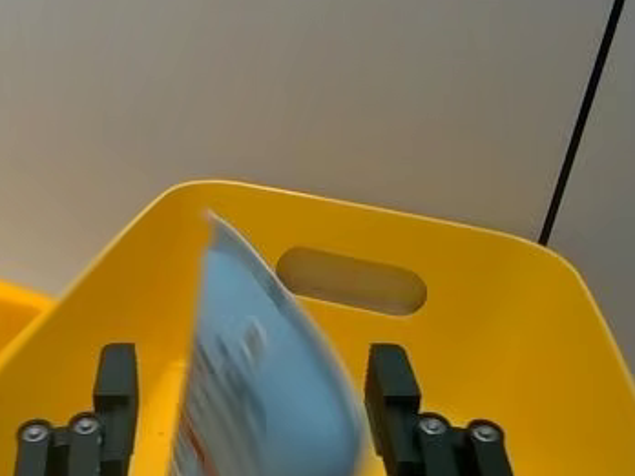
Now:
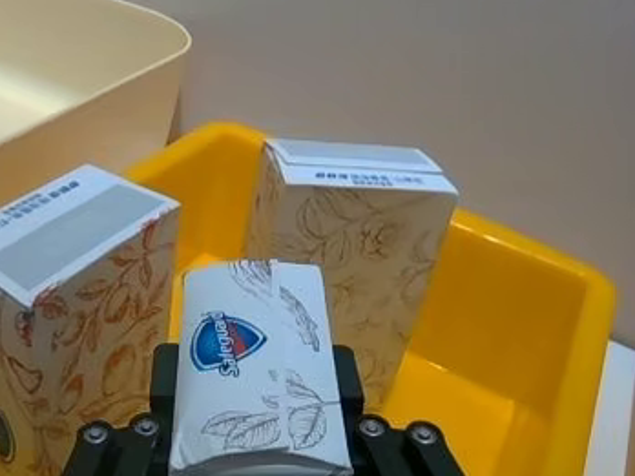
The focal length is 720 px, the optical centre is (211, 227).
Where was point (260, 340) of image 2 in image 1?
out of view
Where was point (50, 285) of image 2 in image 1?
out of view
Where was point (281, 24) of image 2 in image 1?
out of view
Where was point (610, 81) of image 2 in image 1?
[90, 146]
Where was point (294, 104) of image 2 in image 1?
out of view
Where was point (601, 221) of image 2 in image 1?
hidden
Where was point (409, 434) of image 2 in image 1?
on the gripper
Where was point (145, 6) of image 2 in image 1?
out of view
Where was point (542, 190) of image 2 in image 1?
[79, 238]
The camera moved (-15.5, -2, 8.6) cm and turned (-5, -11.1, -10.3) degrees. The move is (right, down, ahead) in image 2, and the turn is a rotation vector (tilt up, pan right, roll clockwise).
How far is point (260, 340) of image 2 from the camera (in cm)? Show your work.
Match in image 1: out of view, so can't triangulate
Depth ≈ 15.3 cm
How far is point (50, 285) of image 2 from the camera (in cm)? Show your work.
Match in image 1: out of view, so can't triangulate
Depth ≈ 16.2 cm
